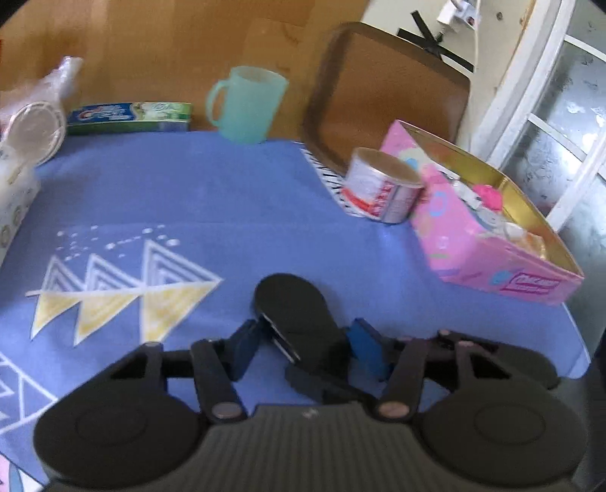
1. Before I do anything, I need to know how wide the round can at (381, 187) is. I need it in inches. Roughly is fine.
3 inches
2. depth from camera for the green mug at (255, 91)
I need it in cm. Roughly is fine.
31 centimeters
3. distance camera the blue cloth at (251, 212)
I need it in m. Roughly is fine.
0.24 meters
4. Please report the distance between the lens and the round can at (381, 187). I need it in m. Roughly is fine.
0.27 meters
